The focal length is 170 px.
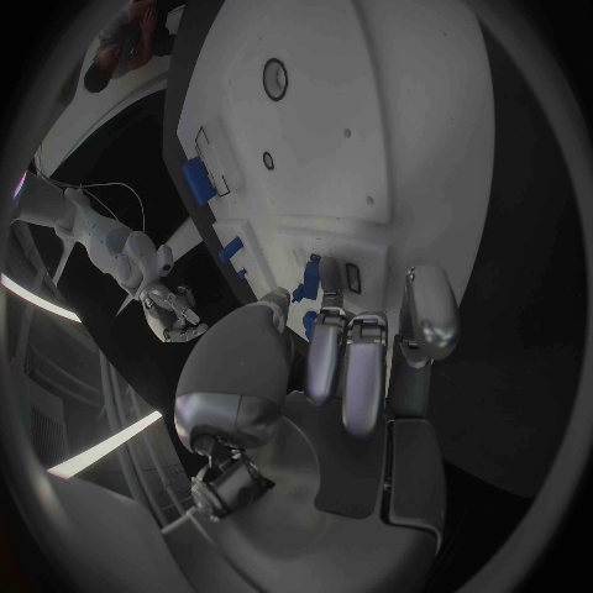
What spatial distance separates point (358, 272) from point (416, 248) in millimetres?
42

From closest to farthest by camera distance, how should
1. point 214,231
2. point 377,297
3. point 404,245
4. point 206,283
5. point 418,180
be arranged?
point 418,180 → point 404,245 → point 377,297 → point 214,231 → point 206,283

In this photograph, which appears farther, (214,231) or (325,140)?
(214,231)

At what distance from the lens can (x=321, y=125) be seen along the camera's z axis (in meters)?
0.068

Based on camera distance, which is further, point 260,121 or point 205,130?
point 205,130

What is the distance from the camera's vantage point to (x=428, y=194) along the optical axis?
5.8 cm

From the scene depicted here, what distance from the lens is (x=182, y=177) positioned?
330 millimetres

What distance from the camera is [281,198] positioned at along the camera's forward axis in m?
0.124

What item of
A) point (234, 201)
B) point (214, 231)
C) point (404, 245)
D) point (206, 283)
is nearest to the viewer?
point (404, 245)

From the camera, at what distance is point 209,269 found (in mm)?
1139

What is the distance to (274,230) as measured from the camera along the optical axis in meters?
0.174

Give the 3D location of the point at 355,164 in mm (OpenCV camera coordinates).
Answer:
(28, -53, 70)

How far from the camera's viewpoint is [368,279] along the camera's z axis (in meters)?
0.108

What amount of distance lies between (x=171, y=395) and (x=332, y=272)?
1.706 m

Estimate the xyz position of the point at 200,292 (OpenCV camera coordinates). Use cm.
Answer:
(-73.8, -3.1, 113.3)

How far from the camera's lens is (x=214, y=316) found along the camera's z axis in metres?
1.216

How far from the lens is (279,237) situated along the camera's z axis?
0.158 meters

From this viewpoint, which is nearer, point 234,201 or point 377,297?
point 377,297

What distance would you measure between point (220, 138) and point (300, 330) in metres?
0.263

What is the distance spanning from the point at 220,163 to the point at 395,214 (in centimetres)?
16.1

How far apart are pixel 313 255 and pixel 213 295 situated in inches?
48.94

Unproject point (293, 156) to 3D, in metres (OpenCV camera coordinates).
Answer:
(-0.003, -0.072, 0.092)

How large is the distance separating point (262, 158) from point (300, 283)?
0.388ft
